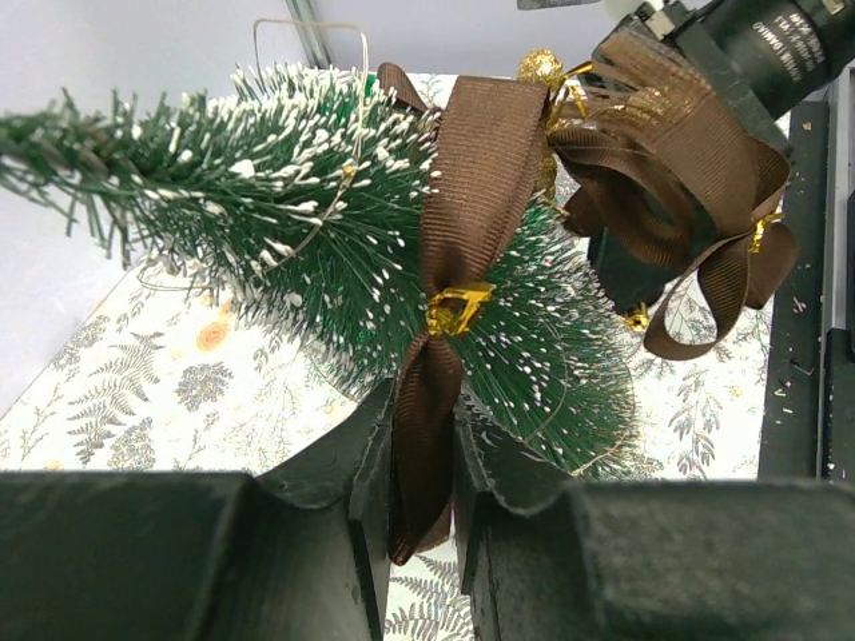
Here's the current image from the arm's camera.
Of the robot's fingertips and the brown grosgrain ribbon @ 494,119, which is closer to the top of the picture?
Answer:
The brown grosgrain ribbon @ 494,119.
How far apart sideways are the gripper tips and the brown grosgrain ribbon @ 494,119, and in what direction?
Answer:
Right by 1.5 cm.
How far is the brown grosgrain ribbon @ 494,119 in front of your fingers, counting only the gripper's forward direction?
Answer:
1.9 cm.
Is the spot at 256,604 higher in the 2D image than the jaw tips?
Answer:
No.
